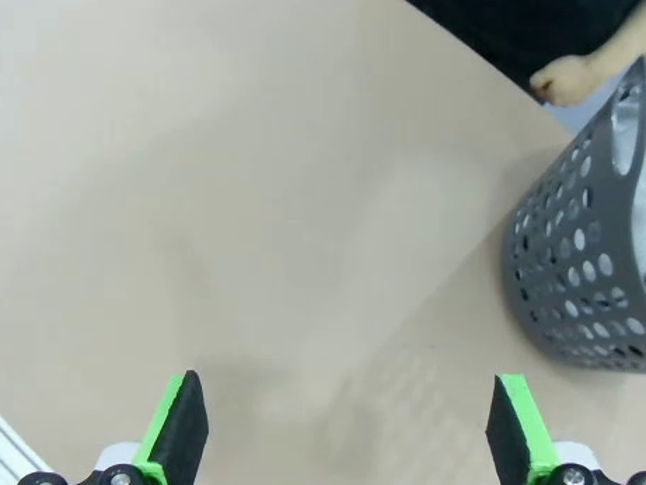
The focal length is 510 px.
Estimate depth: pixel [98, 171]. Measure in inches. around 16.8in
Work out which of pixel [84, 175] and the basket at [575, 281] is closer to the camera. the basket at [575, 281]
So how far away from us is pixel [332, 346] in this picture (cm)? around 41.9cm
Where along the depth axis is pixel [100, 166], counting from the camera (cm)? around 42.8cm
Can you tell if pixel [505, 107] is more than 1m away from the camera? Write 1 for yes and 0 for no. 0
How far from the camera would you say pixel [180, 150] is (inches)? around 17.5in
